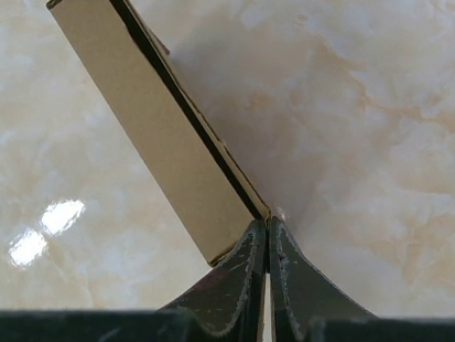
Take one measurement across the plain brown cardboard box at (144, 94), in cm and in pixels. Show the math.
True size ≈ 2.8 cm
Opposite edges: (114, 114), (174, 75)
Size in pixels = √((174 - 114)² + (114 - 75)²) = 72 px
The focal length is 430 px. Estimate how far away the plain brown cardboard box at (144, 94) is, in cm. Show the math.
Depth = focal length × true size / size in pixels = 430 × 2.8 / 72 = 16.7 cm
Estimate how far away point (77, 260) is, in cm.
24.3
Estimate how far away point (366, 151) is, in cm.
24.2
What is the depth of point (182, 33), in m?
0.266
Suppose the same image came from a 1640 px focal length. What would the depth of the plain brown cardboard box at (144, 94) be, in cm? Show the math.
Depth = focal length × true size / size in pixels = 1640 × 2.8 / 72 = 63.8 cm
